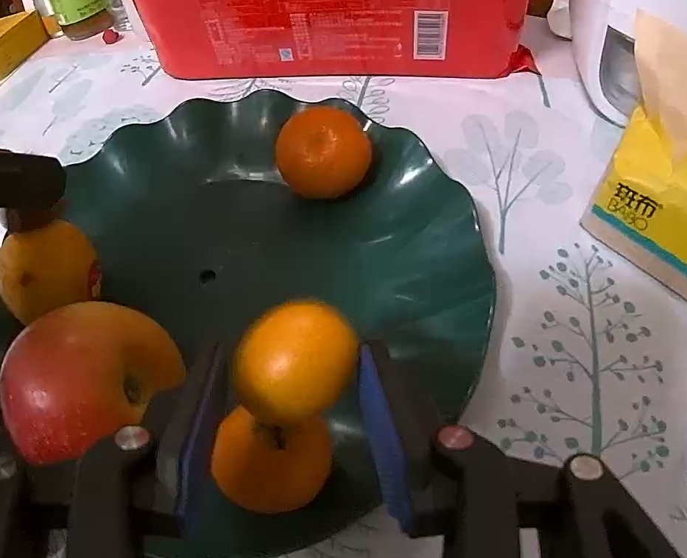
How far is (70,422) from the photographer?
4.31 inches

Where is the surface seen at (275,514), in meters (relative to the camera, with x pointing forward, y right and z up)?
(0.132, -0.020, -0.078)

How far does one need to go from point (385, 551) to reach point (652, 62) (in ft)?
0.80

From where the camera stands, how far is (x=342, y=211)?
0.717 feet

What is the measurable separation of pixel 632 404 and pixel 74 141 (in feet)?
1.24

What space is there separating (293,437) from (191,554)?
0.174ft

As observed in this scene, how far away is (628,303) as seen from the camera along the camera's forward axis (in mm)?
188

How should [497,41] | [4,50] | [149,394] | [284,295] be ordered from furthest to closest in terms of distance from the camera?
[4,50] → [497,41] → [284,295] → [149,394]

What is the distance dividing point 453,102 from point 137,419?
10.23 inches

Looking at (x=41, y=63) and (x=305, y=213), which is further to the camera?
(x=41, y=63)

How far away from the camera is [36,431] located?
0.11 metres

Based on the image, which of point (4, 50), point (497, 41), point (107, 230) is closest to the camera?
point (107, 230)

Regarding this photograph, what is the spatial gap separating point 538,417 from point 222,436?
12.0cm

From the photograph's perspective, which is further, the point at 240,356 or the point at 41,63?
the point at 41,63

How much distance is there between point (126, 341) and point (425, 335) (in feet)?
0.36

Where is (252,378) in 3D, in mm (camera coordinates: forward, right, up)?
(107, -22, -25)

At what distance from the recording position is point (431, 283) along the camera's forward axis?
0.612 ft

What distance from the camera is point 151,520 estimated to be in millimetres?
64

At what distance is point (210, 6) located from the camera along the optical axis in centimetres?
24.4

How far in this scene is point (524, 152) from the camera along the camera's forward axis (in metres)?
0.25

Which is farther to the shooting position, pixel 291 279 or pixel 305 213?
pixel 305 213

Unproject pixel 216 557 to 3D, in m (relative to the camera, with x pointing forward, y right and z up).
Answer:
(0.116, -0.036, -0.087)

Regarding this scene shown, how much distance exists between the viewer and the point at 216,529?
0.13 meters
